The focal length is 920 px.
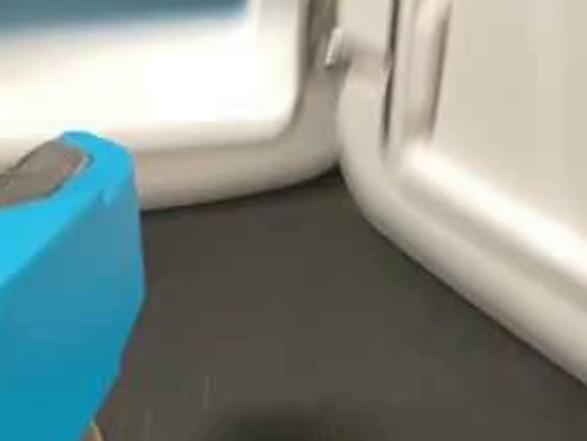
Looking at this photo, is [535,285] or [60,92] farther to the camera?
[60,92]

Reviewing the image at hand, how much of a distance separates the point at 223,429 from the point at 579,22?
0.14m

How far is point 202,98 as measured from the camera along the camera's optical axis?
0.36 metres

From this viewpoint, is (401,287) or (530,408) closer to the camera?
(530,408)

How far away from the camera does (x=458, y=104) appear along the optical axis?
282 millimetres

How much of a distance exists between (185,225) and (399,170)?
0.274ft

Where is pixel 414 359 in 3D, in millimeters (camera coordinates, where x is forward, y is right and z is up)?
(282, 37, -43)

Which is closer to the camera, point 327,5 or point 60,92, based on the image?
point 327,5

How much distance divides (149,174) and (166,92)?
3.9cm

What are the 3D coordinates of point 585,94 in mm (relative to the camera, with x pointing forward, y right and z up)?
(243, 74, 32)

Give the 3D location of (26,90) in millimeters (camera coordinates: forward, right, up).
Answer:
(362, -103, 49)

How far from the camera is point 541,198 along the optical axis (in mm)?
266

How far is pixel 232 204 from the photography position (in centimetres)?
35.0

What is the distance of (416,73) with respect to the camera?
28.5 centimetres

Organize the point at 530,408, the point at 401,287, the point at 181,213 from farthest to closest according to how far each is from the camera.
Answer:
the point at 181,213, the point at 401,287, the point at 530,408

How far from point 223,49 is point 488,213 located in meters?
0.15

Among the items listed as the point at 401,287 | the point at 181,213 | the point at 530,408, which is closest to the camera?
the point at 530,408

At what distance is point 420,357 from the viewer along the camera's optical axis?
283 mm

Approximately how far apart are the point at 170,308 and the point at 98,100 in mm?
96

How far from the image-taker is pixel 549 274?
266 millimetres

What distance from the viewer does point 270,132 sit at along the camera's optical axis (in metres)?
0.34

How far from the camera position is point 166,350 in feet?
0.94
